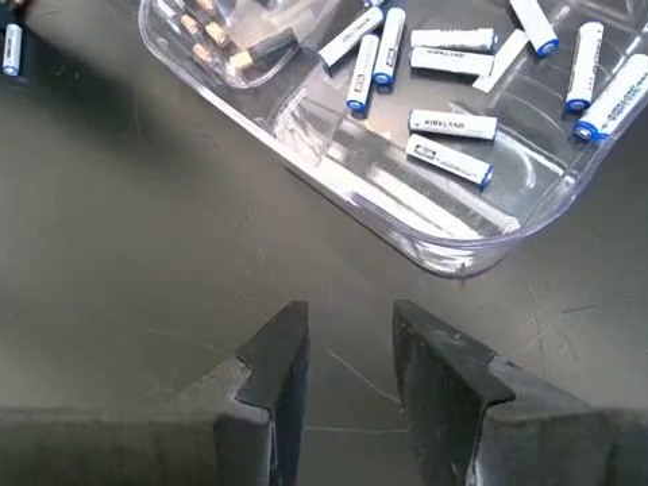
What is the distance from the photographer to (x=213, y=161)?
0.27 m

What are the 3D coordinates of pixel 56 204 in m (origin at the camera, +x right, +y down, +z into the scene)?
(-0.187, -0.027, 0.297)

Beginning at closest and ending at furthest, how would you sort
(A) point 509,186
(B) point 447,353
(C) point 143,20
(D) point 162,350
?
(B) point 447,353 → (A) point 509,186 → (D) point 162,350 → (C) point 143,20

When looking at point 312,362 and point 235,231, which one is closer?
point 312,362

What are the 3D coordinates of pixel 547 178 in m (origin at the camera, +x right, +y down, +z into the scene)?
(0.106, -0.031, 0.213)

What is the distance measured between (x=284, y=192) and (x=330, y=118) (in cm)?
5.0

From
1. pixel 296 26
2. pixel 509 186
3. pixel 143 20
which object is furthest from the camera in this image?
pixel 143 20

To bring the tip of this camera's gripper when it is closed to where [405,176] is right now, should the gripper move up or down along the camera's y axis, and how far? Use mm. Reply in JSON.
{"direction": "up", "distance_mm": 54}

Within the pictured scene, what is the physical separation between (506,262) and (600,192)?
0.175ft

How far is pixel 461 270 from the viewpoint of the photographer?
0.702ft

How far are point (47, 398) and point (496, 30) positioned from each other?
1.101ft

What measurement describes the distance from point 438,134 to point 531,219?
2.49 inches

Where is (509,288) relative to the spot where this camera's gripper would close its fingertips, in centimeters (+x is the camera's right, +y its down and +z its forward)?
(8.0, 0.2, 9.8)

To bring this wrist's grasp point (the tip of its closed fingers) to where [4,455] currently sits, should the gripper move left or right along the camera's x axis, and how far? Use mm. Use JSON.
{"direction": "left", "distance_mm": 33}

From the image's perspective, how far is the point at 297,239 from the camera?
24.3cm

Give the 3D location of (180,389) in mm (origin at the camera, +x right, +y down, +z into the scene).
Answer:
(-80, 81, 238)

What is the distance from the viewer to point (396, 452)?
0.20m

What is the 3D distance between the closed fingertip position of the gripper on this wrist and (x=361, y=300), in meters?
0.12

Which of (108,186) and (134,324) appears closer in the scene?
(134,324)

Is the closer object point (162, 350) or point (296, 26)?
point (162, 350)

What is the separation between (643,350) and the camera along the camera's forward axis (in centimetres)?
18.8

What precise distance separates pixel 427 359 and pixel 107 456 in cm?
5.9

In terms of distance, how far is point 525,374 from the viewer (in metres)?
0.07

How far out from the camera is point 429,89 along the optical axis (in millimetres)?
241

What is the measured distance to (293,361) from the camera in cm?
7.3

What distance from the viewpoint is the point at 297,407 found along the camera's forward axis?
0.08m

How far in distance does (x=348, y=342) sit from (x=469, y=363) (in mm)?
151
